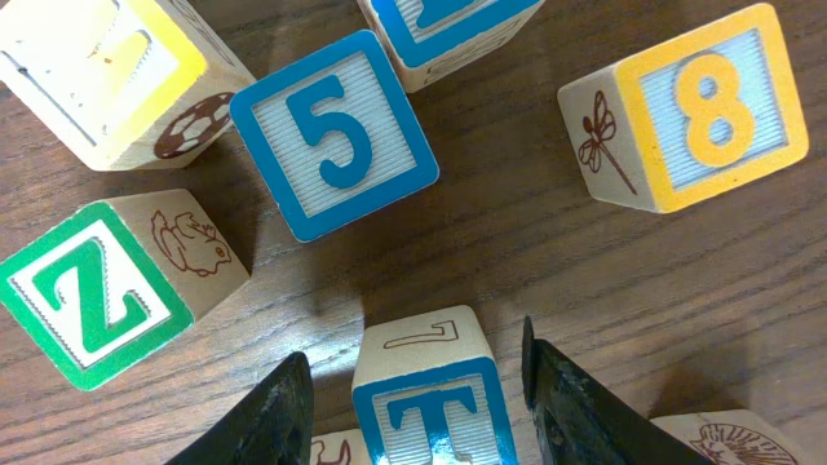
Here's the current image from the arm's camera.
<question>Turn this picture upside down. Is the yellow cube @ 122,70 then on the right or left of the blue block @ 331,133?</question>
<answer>right</answer>
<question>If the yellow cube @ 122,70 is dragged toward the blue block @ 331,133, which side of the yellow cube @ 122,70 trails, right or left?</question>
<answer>left</answer>
